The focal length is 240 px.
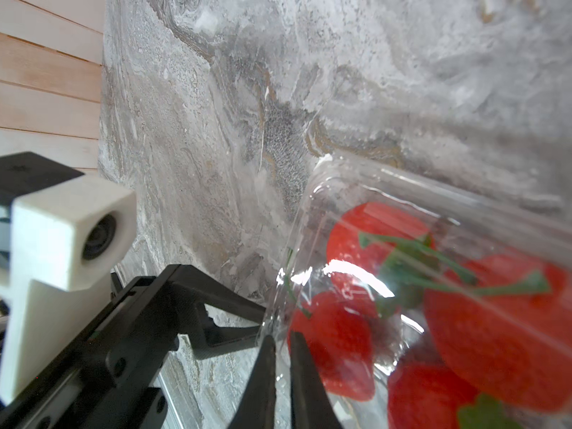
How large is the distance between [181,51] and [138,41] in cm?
11.9

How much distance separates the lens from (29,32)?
366 millimetres

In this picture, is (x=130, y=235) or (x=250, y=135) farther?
(x=250, y=135)

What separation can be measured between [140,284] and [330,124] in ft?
0.438

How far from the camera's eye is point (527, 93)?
0.078 m

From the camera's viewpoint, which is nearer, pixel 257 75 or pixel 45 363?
pixel 45 363

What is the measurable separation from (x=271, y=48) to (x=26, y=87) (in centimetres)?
49.5

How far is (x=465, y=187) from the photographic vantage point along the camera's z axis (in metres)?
0.091

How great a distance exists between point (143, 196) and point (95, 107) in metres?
0.289

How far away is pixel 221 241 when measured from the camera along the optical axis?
0.664 ft

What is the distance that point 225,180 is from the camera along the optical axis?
0.631 feet

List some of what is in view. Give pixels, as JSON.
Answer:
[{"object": "clear container", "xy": [477, 230]}]

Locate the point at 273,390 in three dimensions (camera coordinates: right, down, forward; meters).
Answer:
(-0.003, 0.045, 0.067)

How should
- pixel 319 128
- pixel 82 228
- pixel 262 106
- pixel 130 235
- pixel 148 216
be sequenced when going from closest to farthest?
pixel 82 228, pixel 130 235, pixel 319 128, pixel 262 106, pixel 148 216

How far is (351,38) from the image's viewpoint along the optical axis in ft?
0.377

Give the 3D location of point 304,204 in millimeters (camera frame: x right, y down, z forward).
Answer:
(10, -6, 142)

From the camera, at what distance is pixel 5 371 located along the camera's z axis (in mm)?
82

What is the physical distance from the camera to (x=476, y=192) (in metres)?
0.089
